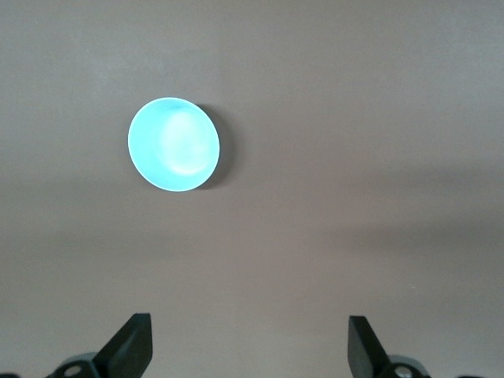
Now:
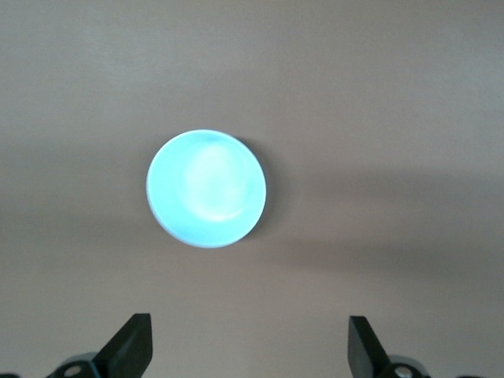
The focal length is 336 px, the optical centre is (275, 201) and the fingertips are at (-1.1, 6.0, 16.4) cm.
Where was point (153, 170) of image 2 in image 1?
[131, 133]
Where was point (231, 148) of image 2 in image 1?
[192, 113]
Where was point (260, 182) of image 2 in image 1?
[215, 138]
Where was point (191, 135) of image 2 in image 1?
[159, 103]
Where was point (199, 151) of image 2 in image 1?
[168, 119]
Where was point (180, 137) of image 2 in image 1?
[151, 105]
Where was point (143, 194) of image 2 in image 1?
[126, 155]
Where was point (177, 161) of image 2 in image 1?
[151, 126]
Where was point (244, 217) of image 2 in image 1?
[207, 168]
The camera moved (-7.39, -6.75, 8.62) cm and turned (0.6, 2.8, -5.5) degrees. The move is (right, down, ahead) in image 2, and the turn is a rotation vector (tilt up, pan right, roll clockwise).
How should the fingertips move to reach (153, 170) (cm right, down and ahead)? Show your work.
Match in image 1: (131, 133)
Lens distortion: small
Without the rotation = (131, 133) rotated by (-0.6, -2.8, 5.5) degrees = (119, 121)
Disparity in y = 121 - 170 = -49 px
Pixels from centre = 121 - 201 = -80 px
Depth = (focal length × move down - pixels from centre × move ahead) / disparity = (336 × (-6.75) - (-80) × 8.62) / (-49) = (-2268 - (-689.6)) / (-49) = -1578.4 / (-49) = 32.2 cm
Right of the camera = (x - centre x) × depth / focal length = (153 - 275) × 32.2 / 336 = -11.7 cm
Down from the camera = (y - centre y) × depth / focal length = (170 - 201) × 32.2 / 336 = -3.0 cm
Offset = (right, down, depth) - fingertips = (-11.7, -3.0, 32.2) - (-1.1, 6.0, 16.4) = (-10.6, -9.0, 15.8) cm
Between the fingers? no
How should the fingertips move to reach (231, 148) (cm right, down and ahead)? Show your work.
Match in image 1: (192, 113)
Lens distortion: small
Without the rotation = (192, 113) rotated by (-0.6, -2.8, 5.5) degrees = (183, 107)
Disparity in x = 183 - 231 = -48 px
Pixels from centre = 183 - 275 = -92 px
Depth = (focal length × move right - pixels from centre × move ahead) / disparity = (336 × (-7.39) - (-92) × 8.62) / (-48) = (-2483.04 - (-793.04)) / (-48) = -1690 / (-48) = 35.2 cm
Right of the camera = (x - centre x) × depth / focal length = (231 - 275) × 35.2 / 336 = -4.6 cm
Down from the camera = (y - centre y) × depth / focal length = (148 - 201) × 35.2 / 336 = -5.6 cm
Offset = (right, down, depth) - fingertips = (-4.6, -5.6, 35.2) - (-1.1, 6.0, 16.4) = (-3.5, -11.6, 18.8) cm
Between the fingers? no
